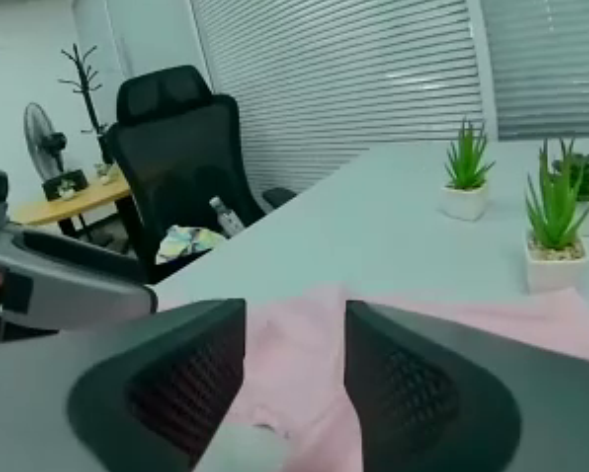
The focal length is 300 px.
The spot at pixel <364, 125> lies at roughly 33.4 inches from the camera.
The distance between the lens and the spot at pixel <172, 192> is 43.1 inches.
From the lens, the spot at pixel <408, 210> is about 17.1 inches away.
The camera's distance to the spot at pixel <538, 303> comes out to 8.6 inches.
